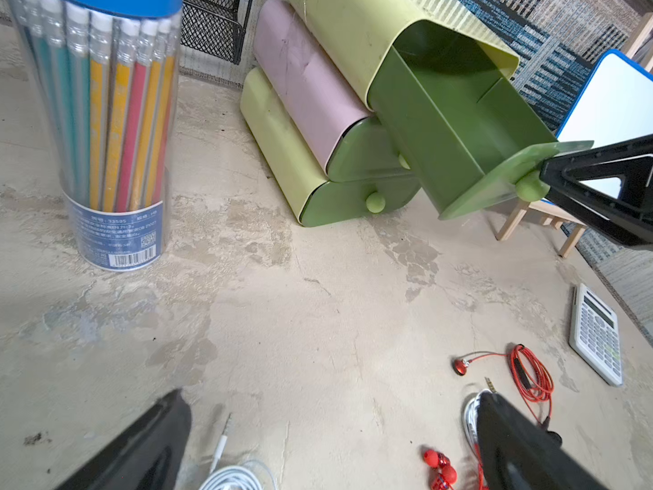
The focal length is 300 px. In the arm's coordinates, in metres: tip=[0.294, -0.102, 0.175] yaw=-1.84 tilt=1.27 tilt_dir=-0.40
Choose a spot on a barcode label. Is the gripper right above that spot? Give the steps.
Barcode label: at (126, 260)
Going straight down, the gripper lands at: (241, 480)
Gap right in the picture: about -0.119 m
Gap up in the picture: about 0.123 m
Picture right, in the arm's axes = (cos(yaw), sin(yaw)) = (cos(-1.84), sin(-1.84)) = (-0.266, -0.964)
Picture up, in the arm's axes = (-sin(yaw), cos(yaw)) = (0.964, -0.266)
Move = gap right * picture right + gap up * picture up = -0.119 * (-0.266, -0.964) + 0.123 * (0.964, -0.266) = (0.150, 0.082) m
New position = tip + move = (0.294, -0.102) + (0.150, 0.082) = (0.444, -0.020) m
Distance to move = sqrt(0.150^2 + 0.082^2) = 0.171 m
Lined up (within 0.02 m)? 0.171 >= 0.02, so no
